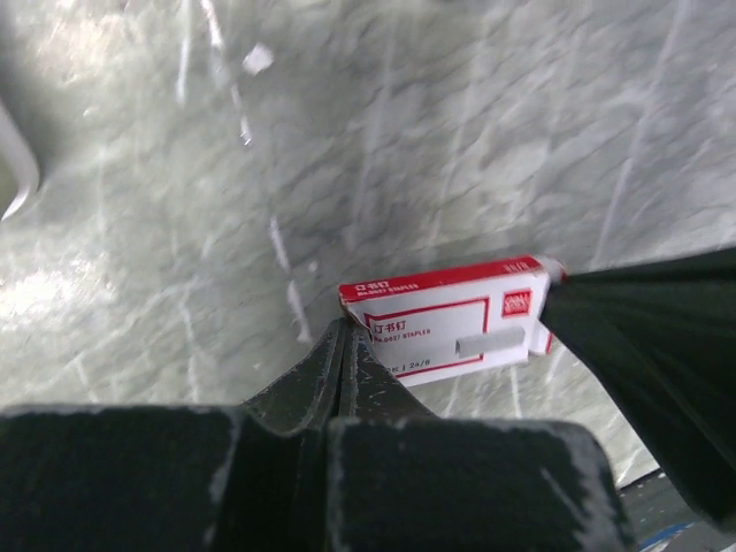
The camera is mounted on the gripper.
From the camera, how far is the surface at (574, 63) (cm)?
14.8

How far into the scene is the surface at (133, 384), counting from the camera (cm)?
13.9

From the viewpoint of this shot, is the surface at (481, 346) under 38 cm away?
Yes

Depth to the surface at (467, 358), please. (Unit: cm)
15.6

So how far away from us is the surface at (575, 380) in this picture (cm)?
20.9

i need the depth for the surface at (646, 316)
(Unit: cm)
11.4

